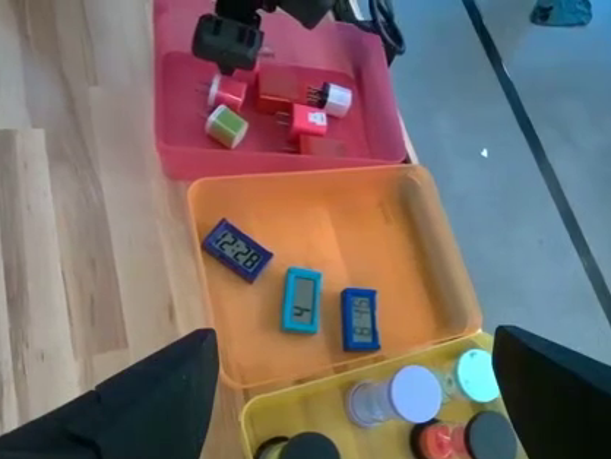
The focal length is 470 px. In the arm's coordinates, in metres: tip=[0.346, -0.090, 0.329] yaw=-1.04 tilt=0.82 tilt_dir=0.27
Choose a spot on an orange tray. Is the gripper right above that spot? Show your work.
Orange tray: pixel (351, 224)
Going straight down, the gripper lands at: (227, 442)
Gap right in the image ≈ 0.116 m
Gap up in the image ≈ 0.230 m
Image right, in the arm's axes = (cos(yaw), sin(yaw)) = (cos(-1.04), sin(-1.04)) = (0.506, -0.862)
Image up, in the arm's axes = (-sin(yaw), cos(yaw)) = (0.862, 0.506)
Move = gap right × image right + gap up × image up = 0.116 × (0.506, -0.862) + 0.230 × (0.862, 0.506) = (0.257, 0.016) m
New position = tip + move = (0.346, -0.090) + (0.257, 0.016) = (0.603, -0.074) m
Distance to move = √(0.257² + 0.016²) = 0.257 m
Lined up (within 0.02 m)? 0.257 ≥ 0.02, so no
